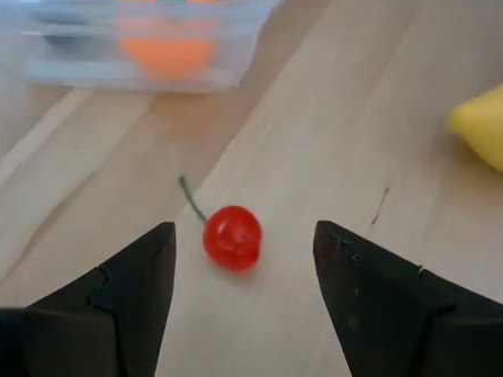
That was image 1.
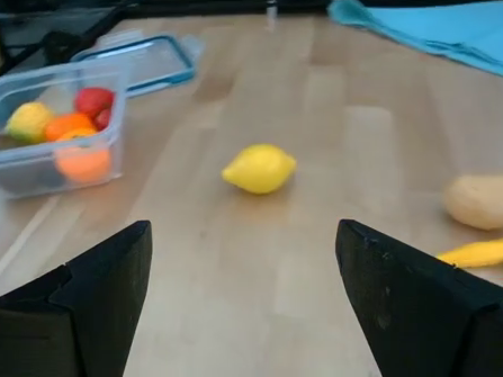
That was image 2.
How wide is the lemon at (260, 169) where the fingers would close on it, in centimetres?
Maybe 4.8 cm.

